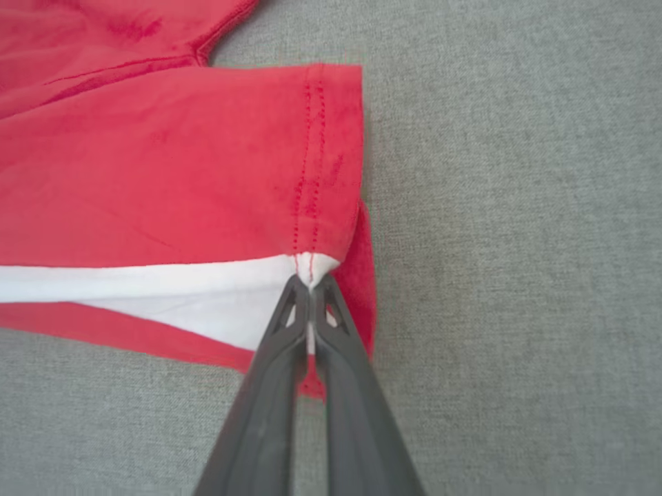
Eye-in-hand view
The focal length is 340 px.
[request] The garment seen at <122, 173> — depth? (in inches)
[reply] About 5.8 in from the camera.
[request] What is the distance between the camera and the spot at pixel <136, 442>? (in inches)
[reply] I'd estimate 5.1 in.
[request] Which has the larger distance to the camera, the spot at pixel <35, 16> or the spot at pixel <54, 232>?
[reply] The spot at pixel <35, 16> is the more distant one.
